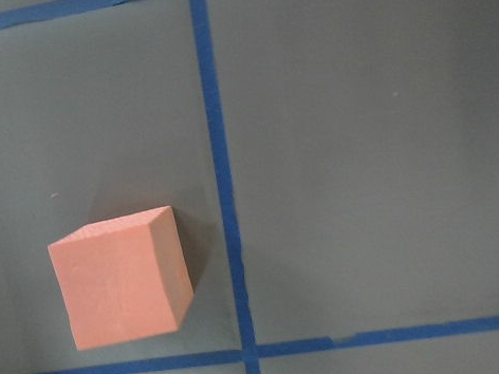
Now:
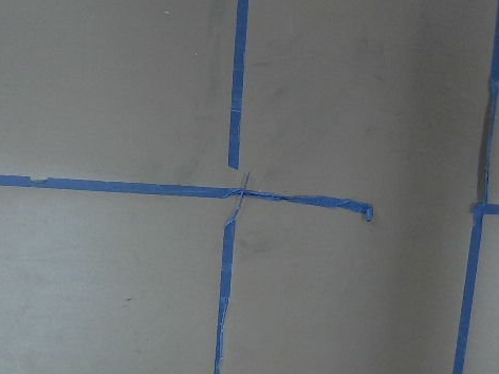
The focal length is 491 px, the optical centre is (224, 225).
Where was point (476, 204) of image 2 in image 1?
out of view
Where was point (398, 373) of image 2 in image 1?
out of view
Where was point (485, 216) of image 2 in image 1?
out of view
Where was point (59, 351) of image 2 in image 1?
out of view
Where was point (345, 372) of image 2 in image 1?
out of view
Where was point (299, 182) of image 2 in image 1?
out of view
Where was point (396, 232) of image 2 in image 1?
out of view
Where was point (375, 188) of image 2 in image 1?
out of view
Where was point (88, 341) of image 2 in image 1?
out of view
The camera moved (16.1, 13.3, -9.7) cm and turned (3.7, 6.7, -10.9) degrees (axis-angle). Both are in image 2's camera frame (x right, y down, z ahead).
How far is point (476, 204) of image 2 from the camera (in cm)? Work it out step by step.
Same point in image 1: out of view, so can't triangulate
Estimated depth ~ 46.9 cm
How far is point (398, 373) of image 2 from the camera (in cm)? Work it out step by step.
Same point in image 1: out of view, so can't triangulate
Estimated depth ~ 49.2 cm
